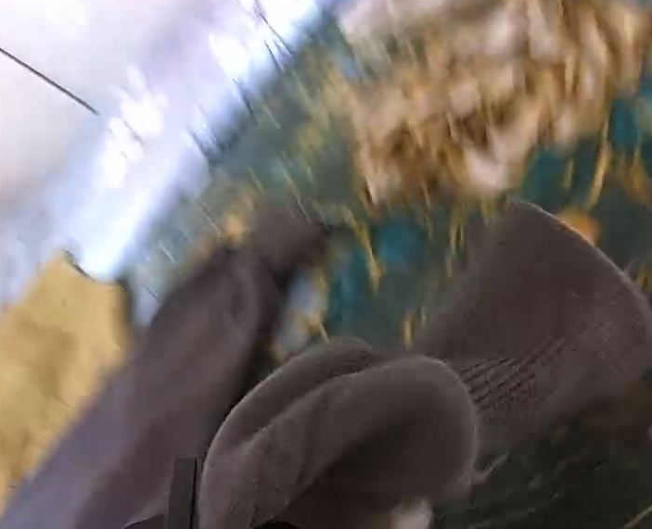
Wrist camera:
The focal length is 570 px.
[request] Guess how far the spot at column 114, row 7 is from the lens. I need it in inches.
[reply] 62.0 in.
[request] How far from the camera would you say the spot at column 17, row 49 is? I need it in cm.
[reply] 152.0 cm.
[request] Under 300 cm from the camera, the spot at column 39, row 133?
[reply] Yep.
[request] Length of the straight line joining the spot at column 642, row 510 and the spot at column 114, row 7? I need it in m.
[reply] 1.837 m.
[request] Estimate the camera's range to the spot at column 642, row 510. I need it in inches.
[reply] 5.9 in.
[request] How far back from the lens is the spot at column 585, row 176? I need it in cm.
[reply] 24.4 cm.
